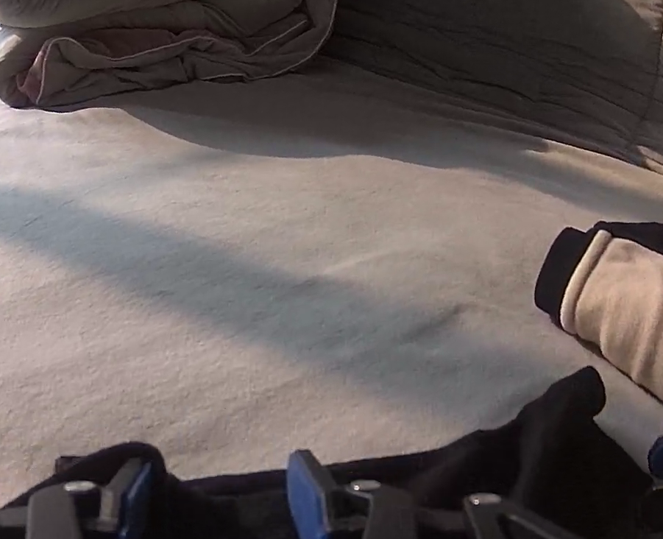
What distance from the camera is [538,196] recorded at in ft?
1.401

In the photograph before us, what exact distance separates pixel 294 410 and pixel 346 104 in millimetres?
474

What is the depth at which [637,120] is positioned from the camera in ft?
1.811

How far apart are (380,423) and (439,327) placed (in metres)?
0.074

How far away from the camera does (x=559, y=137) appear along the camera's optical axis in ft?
1.837

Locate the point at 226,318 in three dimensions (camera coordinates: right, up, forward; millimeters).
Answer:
(-48, -22, 247)

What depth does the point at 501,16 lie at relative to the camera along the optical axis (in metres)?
0.670

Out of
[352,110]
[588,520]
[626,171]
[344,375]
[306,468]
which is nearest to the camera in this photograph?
[306,468]

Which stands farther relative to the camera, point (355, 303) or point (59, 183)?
point (59, 183)

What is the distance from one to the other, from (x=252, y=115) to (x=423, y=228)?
282 mm

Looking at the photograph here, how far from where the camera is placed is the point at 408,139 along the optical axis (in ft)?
1.687

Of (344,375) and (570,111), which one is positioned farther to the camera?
(570,111)

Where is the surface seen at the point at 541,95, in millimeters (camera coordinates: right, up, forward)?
(268, 218, 628)

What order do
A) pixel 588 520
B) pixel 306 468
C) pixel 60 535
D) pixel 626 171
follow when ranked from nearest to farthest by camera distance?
1. pixel 60 535
2. pixel 306 468
3. pixel 588 520
4. pixel 626 171

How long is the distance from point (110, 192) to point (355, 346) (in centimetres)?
21.9

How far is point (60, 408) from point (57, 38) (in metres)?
0.564

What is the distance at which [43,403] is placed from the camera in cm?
18.5

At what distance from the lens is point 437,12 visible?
736mm

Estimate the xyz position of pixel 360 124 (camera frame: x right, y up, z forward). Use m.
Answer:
(0.033, 0.147, 0.547)

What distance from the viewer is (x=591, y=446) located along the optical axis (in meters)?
0.185

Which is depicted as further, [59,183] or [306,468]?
[59,183]

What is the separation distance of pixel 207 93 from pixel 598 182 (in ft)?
1.459

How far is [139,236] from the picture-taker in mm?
305
